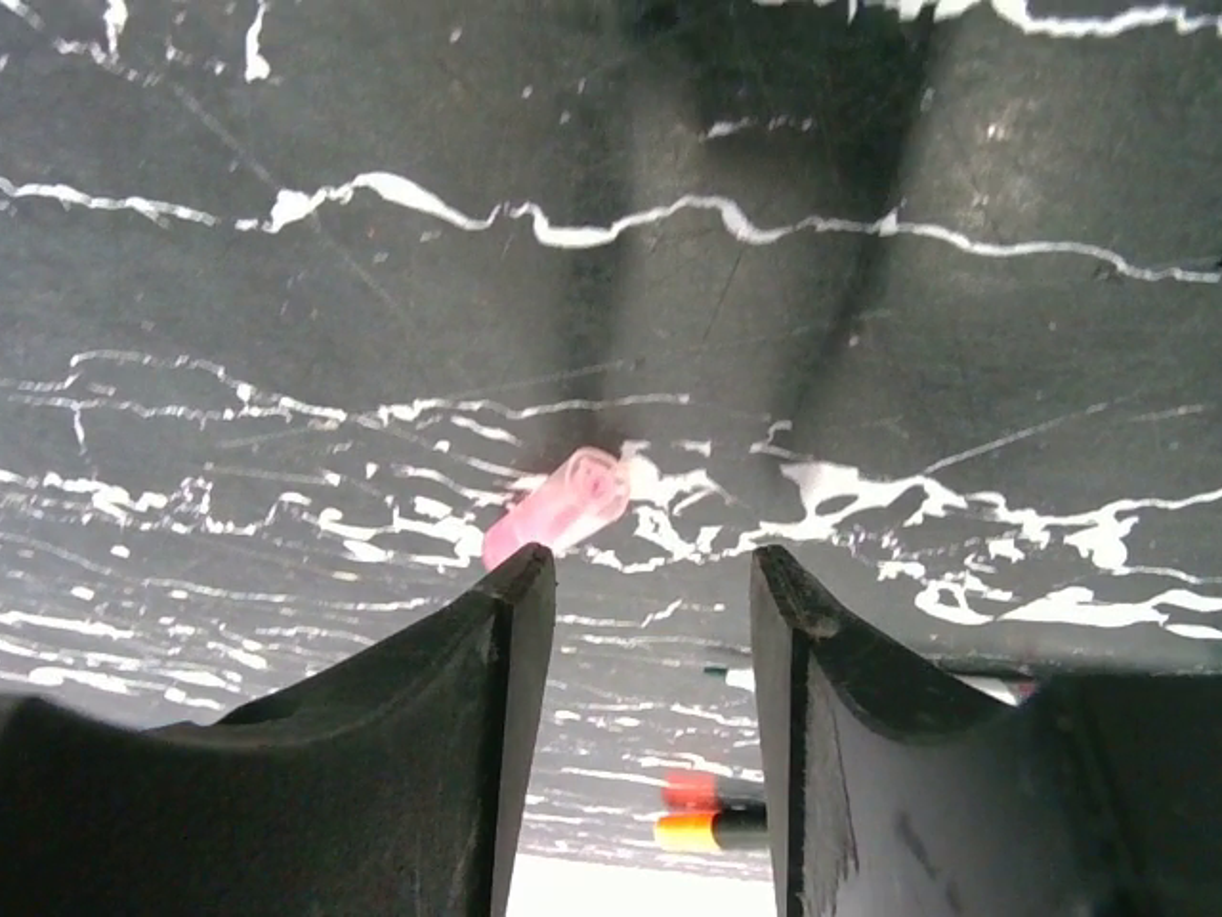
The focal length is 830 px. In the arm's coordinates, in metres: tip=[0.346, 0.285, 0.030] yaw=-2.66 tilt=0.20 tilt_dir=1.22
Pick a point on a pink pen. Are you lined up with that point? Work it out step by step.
Pink pen: at (575, 505)
Where the gripper would land: (661, 499)
Gap right in the image ≈ -0.014 m
Gap up in the image ≈ 0.005 m
Image right, in the arm's axes = (cos(yaw), sin(yaw)) = (cos(-2.66), sin(-2.66)) = (-0.886, -0.463)
Image up, in the arm's axes = (-sin(yaw), cos(yaw)) = (0.463, -0.886)
Move = gap right · image right + gap up · image up = -0.014 · (-0.886, -0.463) + 0.005 · (0.463, -0.886) = (0.015, 0.002) m
Goal = tip + move = (0.346, 0.285) + (0.015, 0.002) = (0.361, 0.287) m
Distance to move = √(0.015² + 0.002²) = 0.015 m
Lined up (within 0.02 m)? 0.015 < 0.02, so yes
